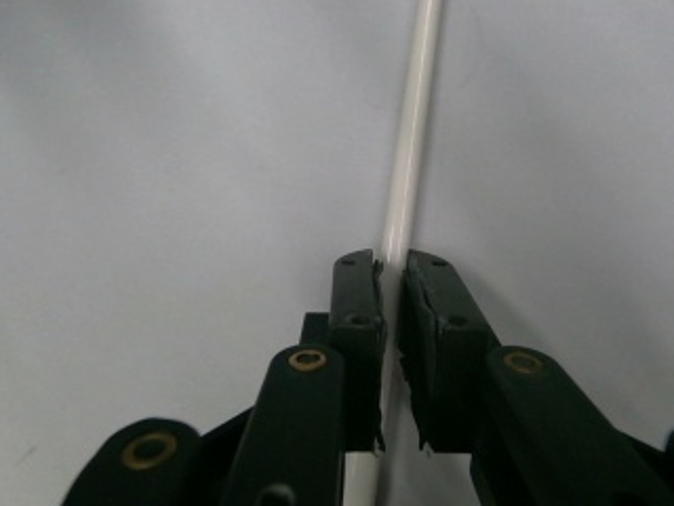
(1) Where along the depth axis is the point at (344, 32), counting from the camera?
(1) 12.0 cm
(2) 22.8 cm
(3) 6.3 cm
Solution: 1
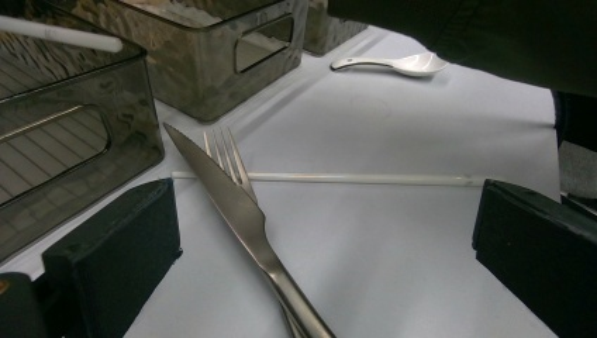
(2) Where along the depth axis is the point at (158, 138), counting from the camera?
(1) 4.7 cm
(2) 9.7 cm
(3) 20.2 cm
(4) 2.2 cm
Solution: 3
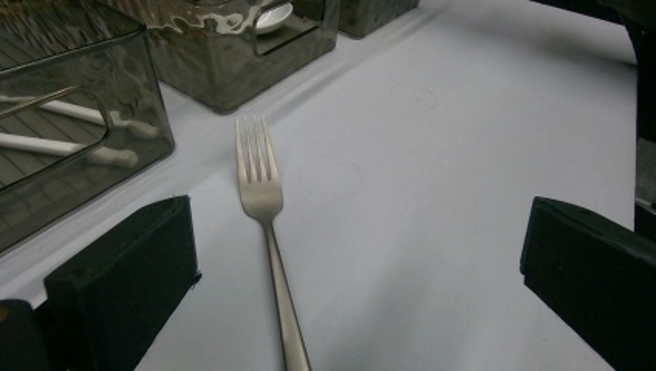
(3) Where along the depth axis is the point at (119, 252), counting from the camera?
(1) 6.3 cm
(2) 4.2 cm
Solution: 1
